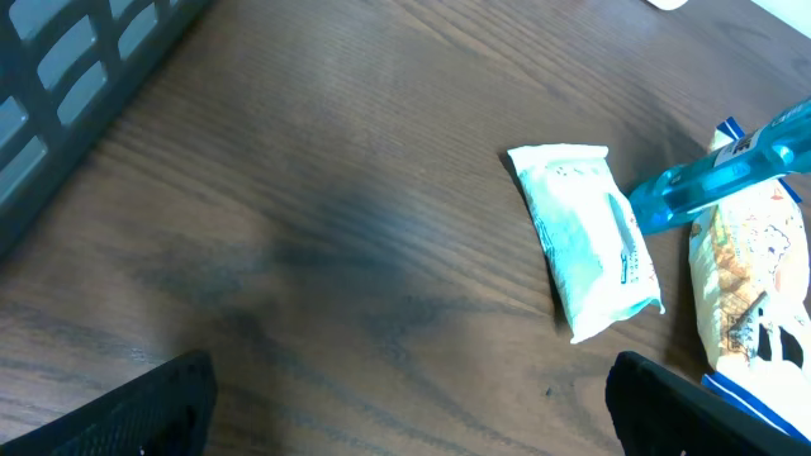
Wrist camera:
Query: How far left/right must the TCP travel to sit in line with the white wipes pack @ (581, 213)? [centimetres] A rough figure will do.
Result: Best guess: 10 centimetres right.
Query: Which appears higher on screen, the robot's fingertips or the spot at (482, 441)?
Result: In the camera image, the robot's fingertips appear higher than the spot at (482, 441).
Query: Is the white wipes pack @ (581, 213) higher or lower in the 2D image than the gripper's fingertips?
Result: In the 2D image, the white wipes pack @ (581, 213) appears higher than the gripper's fingertips.
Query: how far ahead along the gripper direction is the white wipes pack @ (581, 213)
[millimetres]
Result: Around 150 millimetres forward.
